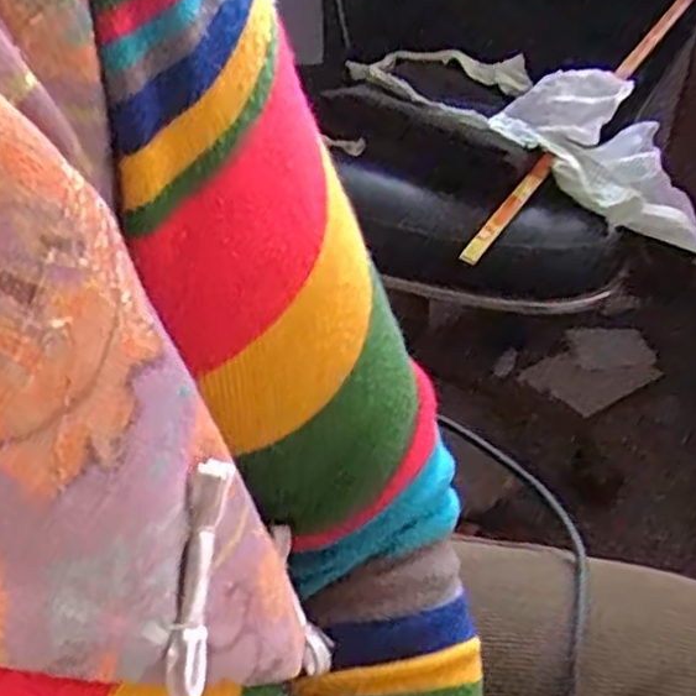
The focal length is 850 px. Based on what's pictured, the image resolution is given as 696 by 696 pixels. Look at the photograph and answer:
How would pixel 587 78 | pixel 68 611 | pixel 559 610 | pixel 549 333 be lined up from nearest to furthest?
pixel 68 611
pixel 559 610
pixel 587 78
pixel 549 333

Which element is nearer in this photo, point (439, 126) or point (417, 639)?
point (417, 639)

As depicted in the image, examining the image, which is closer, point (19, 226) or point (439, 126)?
point (19, 226)

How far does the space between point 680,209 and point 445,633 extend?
0.51 meters

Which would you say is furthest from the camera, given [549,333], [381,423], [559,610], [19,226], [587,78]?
[549,333]

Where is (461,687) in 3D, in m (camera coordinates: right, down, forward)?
(0.036, 0.107, 0.266)

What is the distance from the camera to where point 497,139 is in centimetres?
70.3

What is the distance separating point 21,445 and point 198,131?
68 millimetres

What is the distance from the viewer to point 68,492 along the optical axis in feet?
0.45

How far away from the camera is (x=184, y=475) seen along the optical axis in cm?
16.1

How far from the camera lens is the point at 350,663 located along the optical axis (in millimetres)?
254

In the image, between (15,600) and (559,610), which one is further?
(559,610)

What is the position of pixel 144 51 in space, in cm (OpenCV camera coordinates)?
(-3.6, -5.3, 15.4)

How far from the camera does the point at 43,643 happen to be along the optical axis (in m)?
0.14

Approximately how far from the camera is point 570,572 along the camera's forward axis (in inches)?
14.88

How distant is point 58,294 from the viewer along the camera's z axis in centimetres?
12.9

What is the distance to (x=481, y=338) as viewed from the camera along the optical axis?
1.12 m

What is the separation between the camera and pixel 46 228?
0.12 m

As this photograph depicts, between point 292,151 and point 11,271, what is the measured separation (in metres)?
0.10

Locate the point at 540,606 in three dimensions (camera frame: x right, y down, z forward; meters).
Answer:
(0.083, 0.112, 0.366)

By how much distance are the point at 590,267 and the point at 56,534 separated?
60.4cm

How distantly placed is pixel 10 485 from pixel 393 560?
5.97 inches

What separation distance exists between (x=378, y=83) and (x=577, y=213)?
25.0cm
